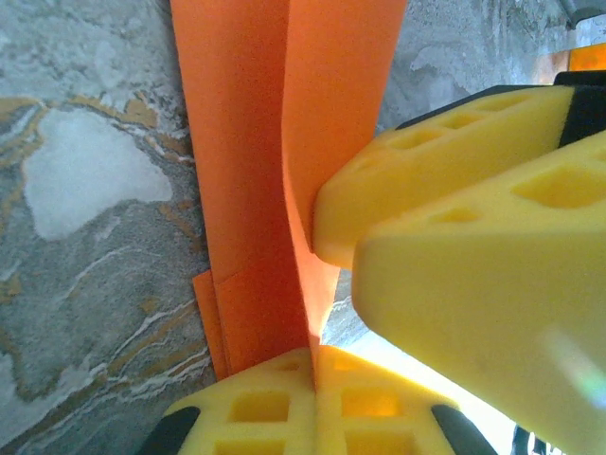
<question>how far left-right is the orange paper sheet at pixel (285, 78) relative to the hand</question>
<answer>0.6 centimeters left</answer>
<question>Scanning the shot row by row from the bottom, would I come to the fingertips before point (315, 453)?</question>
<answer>no</answer>
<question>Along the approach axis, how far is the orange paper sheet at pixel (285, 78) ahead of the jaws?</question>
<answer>1.6 centimeters</answer>
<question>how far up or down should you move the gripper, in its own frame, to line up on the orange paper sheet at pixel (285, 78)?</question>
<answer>6.6 centimeters up</answer>
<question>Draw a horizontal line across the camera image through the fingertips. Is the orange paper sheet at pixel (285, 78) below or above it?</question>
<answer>above</answer>
